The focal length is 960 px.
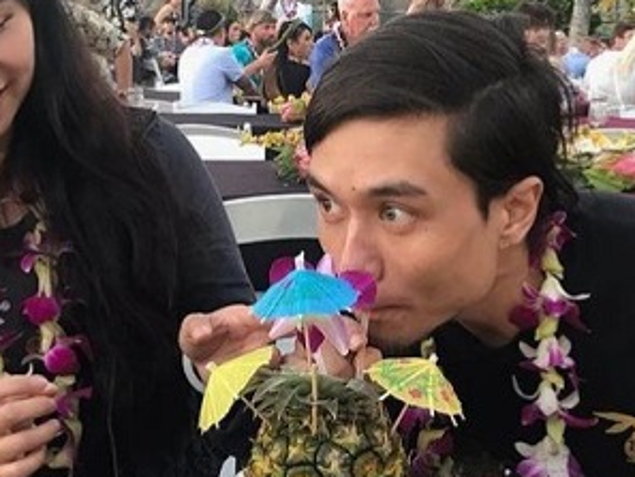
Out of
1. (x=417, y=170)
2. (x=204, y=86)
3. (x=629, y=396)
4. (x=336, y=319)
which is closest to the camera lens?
(x=336, y=319)

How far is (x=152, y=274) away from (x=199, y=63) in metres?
6.48

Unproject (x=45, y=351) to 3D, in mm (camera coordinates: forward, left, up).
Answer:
(1667, 468, -195)

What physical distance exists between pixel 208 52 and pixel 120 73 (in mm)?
1296

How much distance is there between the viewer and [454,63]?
1379 mm

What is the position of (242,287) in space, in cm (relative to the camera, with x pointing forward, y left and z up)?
(185, 14, -9)

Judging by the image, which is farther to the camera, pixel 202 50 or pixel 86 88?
pixel 202 50

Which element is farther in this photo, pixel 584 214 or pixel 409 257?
pixel 584 214

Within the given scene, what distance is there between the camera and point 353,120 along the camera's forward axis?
1339mm

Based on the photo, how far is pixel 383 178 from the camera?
1.29m

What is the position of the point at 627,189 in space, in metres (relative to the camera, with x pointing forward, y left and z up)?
(3.73, -1.22, 0.19)

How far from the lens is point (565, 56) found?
969cm

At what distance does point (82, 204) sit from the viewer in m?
1.72

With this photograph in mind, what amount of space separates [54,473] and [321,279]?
0.94m

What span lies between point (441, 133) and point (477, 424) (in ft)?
2.11

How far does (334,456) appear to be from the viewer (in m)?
0.97

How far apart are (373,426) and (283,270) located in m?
0.19

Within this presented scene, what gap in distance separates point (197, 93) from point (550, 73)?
6672 millimetres

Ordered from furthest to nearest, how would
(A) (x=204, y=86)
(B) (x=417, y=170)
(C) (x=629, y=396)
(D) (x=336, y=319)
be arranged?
(A) (x=204, y=86) → (C) (x=629, y=396) → (B) (x=417, y=170) → (D) (x=336, y=319)

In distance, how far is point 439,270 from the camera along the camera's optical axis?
1324 millimetres

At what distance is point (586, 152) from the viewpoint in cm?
368

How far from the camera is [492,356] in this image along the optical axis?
5.49 ft

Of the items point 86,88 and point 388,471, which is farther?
point 86,88
